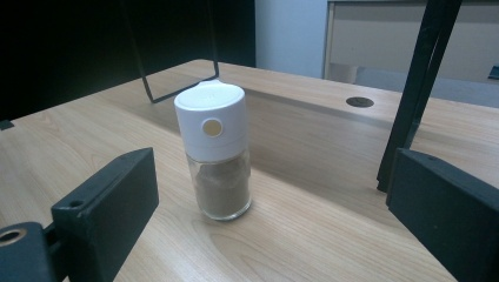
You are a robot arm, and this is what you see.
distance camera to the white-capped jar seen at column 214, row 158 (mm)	269
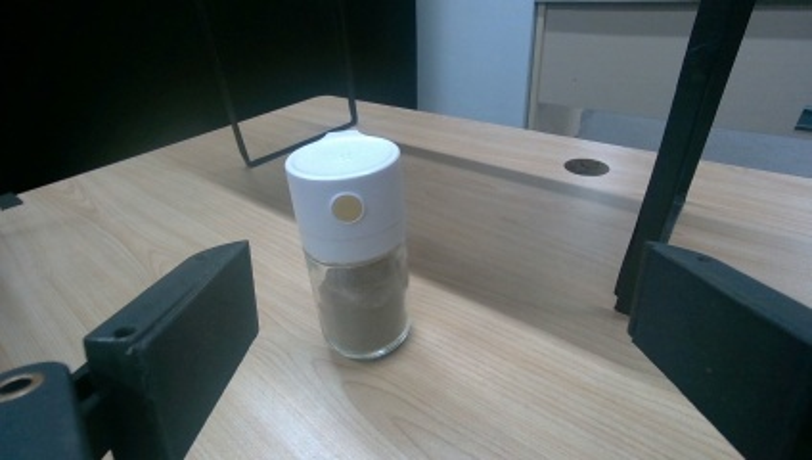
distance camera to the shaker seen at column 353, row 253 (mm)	265
